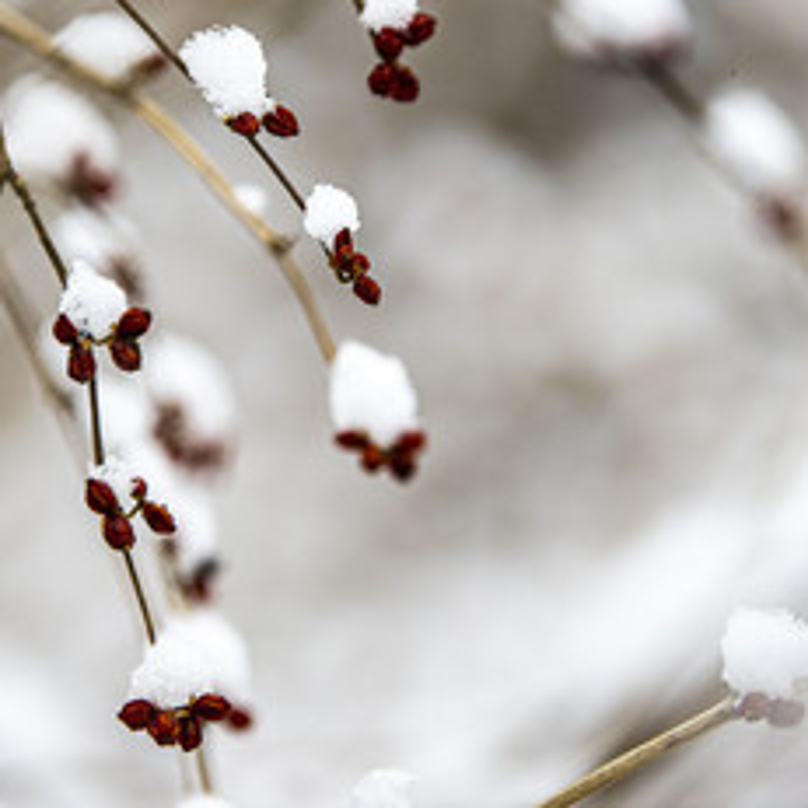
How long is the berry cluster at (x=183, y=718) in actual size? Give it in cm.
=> 1.5 cm
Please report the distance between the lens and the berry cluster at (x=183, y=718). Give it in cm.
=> 16.6 cm
